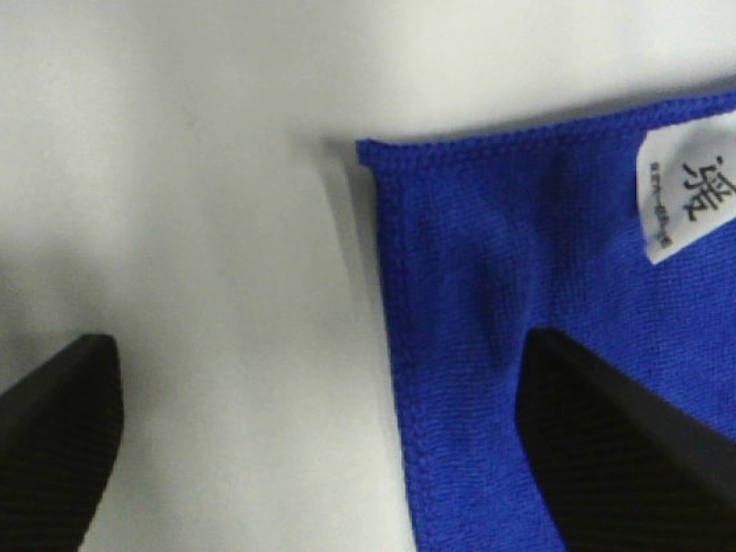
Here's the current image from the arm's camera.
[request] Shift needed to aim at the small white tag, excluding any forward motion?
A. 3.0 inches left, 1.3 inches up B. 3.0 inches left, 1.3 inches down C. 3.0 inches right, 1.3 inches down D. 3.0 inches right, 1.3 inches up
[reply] D. 3.0 inches right, 1.3 inches up
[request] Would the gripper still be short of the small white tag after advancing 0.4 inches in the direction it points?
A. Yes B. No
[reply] A. Yes
